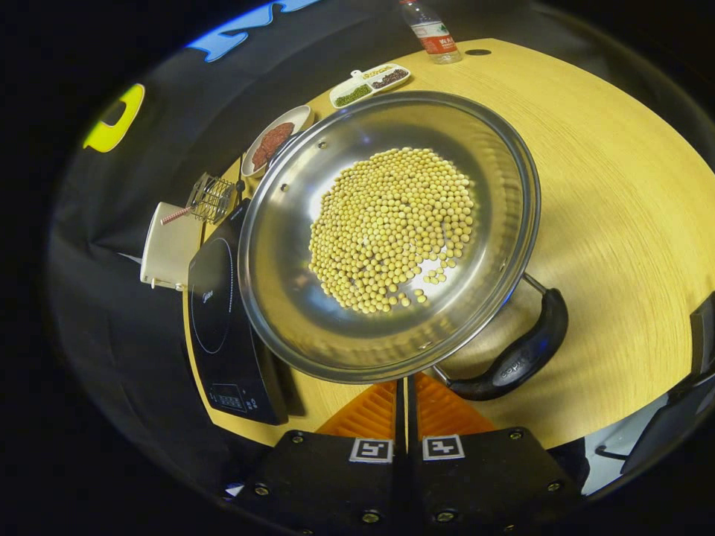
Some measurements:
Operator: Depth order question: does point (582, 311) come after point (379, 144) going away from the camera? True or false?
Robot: false
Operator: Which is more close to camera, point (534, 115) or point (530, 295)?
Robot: point (530, 295)
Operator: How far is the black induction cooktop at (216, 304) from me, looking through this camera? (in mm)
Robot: 306 mm
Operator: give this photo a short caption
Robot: soybean-like beans in a shiny metal pan
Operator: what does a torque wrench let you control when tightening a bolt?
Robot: how much twisting force is applied
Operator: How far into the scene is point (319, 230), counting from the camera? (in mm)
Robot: 249 mm
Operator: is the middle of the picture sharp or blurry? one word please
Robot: sharp
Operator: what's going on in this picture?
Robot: a wide-angle view from above a gripper shows a metal pan of pale yellow beans on a wooden table, with a black cooktop, dishes of food and a bottle around it.
